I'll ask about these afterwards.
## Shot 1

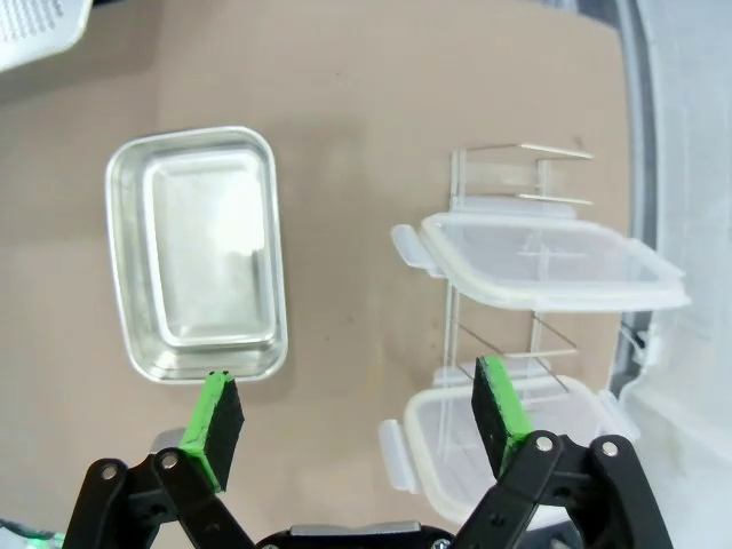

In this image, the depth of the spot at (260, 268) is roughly 342 mm.
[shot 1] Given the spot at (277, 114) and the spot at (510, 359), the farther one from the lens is the spot at (510, 359).
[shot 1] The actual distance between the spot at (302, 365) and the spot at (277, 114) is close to 218 mm.
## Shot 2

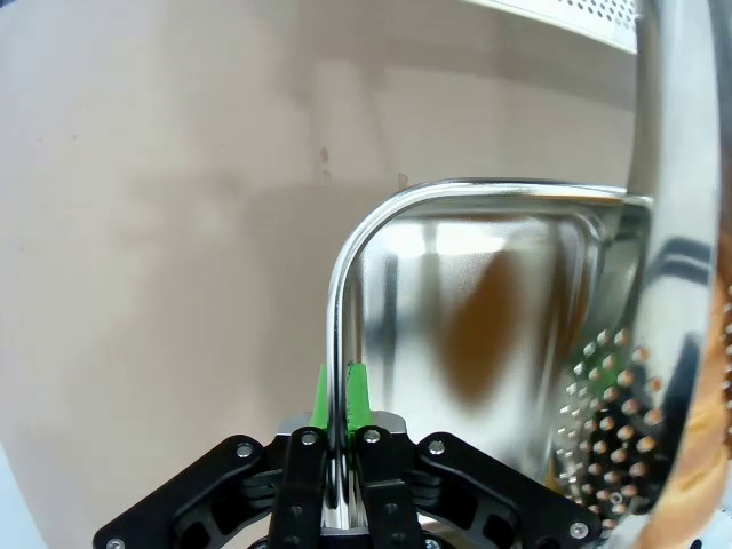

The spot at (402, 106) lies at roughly 284 mm from the camera.
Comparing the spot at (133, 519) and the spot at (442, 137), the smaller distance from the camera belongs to the spot at (133, 519).
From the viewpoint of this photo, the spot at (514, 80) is 298 mm away.
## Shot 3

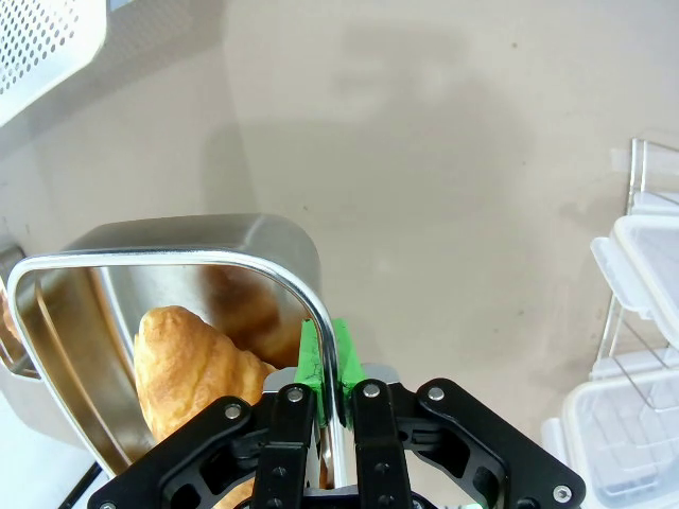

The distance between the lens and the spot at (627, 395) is 275 mm.
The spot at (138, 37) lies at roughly 257 mm from the camera.
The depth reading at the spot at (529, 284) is 288 mm.
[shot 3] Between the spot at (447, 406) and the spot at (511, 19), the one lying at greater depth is the spot at (511, 19).
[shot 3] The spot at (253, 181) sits 293 mm from the camera.
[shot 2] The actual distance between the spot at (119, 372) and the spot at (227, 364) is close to 87 mm.
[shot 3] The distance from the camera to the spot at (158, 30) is 253 mm.
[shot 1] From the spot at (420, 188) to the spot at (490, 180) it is 65 mm.
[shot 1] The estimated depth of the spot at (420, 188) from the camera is 347 mm.
